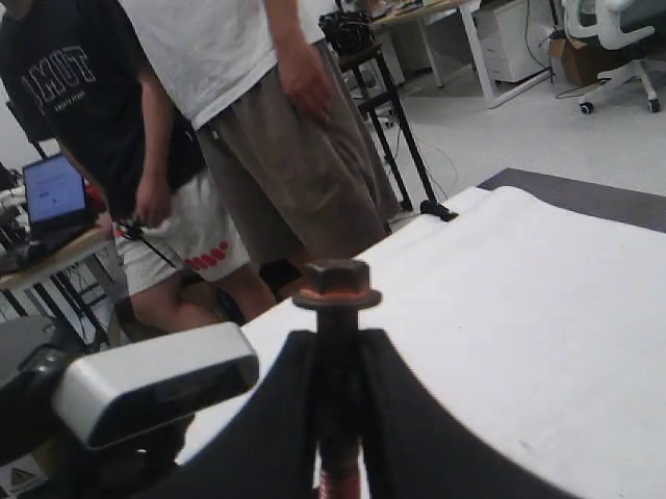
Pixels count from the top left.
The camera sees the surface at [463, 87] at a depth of 14 ft.
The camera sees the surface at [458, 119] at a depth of 12 ft.
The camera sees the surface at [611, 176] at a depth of 7 ft.
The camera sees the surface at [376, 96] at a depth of 7 ft.
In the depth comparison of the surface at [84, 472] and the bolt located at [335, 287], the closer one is the bolt located at [335, 287].
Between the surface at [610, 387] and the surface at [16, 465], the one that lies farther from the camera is the surface at [610, 387].
